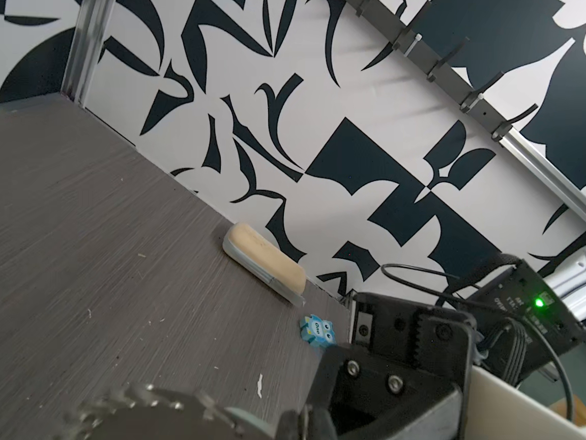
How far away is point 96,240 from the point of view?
1.646 ft

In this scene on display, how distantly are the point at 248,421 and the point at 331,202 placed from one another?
2.127ft

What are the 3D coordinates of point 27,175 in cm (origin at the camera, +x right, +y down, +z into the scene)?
(-38.7, -5.9, 51.0)

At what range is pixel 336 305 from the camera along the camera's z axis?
2.426 ft

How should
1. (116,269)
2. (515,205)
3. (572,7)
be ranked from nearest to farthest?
(116,269) → (572,7) → (515,205)

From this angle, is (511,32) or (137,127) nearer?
(511,32)

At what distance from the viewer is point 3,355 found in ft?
1.139

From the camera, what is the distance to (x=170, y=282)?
52.7 centimetres

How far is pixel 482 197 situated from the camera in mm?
664

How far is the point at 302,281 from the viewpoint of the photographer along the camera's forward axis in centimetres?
66.8

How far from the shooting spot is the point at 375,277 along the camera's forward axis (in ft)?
2.589

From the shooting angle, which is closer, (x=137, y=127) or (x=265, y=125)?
(x=265, y=125)

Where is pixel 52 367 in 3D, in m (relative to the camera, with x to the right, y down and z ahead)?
(-0.257, 0.148, 0.364)

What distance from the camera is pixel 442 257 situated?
2.407 feet

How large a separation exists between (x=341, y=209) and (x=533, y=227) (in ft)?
1.250

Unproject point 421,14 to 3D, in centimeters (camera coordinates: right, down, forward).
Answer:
(20.9, -30.8, 56.1)

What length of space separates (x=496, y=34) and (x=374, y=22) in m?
0.197

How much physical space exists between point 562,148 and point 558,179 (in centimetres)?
4.9

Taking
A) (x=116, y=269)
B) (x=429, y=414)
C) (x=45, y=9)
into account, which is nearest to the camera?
(x=429, y=414)

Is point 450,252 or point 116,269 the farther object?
point 450,252

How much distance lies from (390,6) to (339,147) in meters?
0.231

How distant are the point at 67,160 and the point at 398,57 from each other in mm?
578

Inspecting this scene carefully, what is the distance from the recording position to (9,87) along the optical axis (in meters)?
0.599
